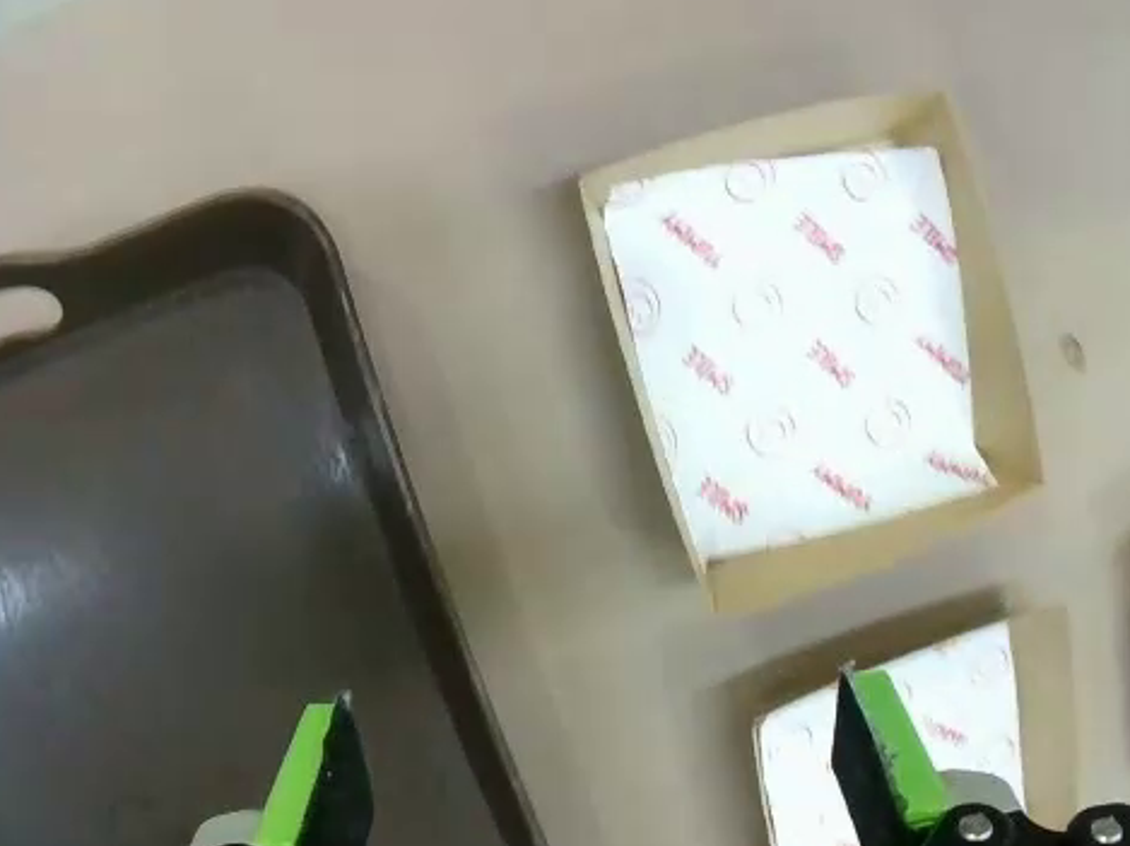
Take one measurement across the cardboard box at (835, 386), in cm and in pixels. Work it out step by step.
True span ≈ 15.5 cm
Endpoints: (756, 122), (889, 565)
Span in pixels = √((889 - 756)² + (565 - 122)²) = 463 px
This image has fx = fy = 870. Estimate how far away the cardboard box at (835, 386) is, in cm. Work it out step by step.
Depth = focal length × true span / span in pixels = 870 × 15.5 / 463 = 29.1 cm
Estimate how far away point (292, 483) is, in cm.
27.6
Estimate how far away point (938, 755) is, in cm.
32.7
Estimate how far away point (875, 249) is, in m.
0.300
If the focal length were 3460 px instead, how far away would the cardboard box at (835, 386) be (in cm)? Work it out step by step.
Depth = focal length × true span / span in pixels = 3460 × 15.5 / 463 = 115.8 cm
